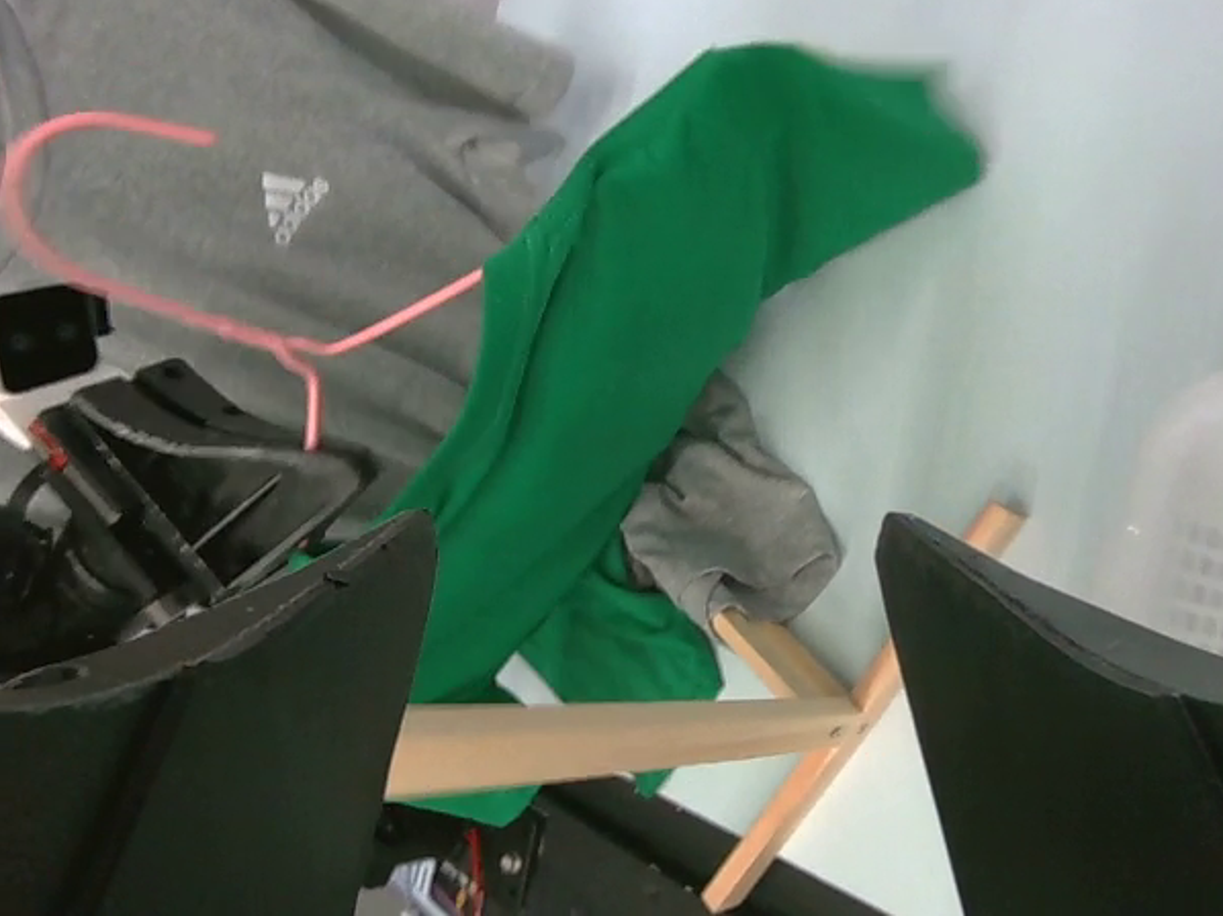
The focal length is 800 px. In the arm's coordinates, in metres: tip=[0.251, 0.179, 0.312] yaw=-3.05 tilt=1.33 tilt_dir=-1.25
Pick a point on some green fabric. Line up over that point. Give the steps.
Green fabric: at (772, 158)
Going straight down, the gripper lands at: (1115, 634)
Error right in the picture: about -0.069 m
Error up in the picture: about 0.209 m
Picture right, in the arm's axes = (cos(yaw), sin(yaw)) = (cos(-3.05), sin(-3.05)) = (-0.996, -0.091)
Picture up, in the arm's axes = (-sin(yaw), cos(yaw)) = (0.091, -0.996)
Move = error right * picture right + error up * picture up = -0.069 * (-0.996, -0.091) + 0.209 * (0.091, -0.996) = (0.088, -0.202) m
Target = tip + move = (0.251, 0.179) + (0.088, -0.202) = (0.339, -0.023) m
Length of the move = sqrt(0.088^2 + (-0.202)^2) = 0.220 m
Lined up already (within 0.02 m)? 0.220 >= 0.02, so no
